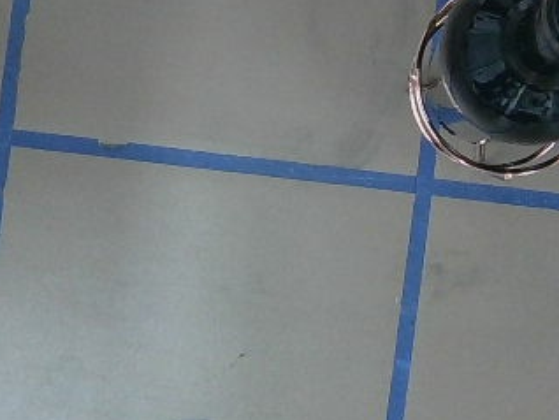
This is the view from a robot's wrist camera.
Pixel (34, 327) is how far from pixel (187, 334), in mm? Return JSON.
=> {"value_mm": 88}
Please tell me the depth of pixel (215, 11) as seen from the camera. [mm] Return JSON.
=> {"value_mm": 475}
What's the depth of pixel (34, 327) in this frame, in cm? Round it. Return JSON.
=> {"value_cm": 50}
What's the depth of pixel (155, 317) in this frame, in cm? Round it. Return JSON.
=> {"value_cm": 49}
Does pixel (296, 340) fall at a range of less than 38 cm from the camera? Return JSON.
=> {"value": false}
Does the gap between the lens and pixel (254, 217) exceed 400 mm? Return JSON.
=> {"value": true}
